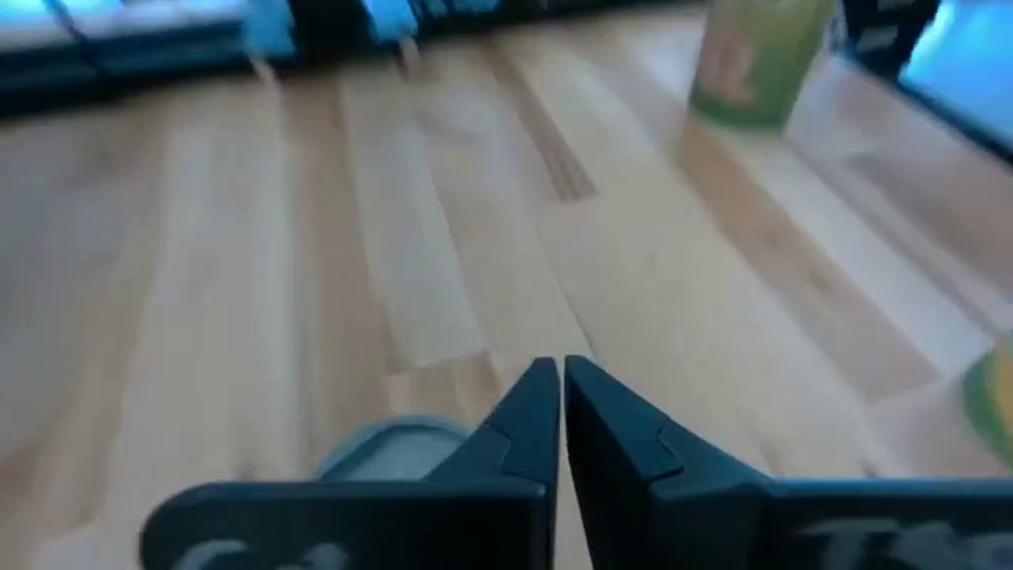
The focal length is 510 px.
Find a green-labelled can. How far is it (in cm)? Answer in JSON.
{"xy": [765, 32], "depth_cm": 27.6}
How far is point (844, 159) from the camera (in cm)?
30.4
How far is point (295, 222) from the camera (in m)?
0.28
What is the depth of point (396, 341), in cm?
23.0
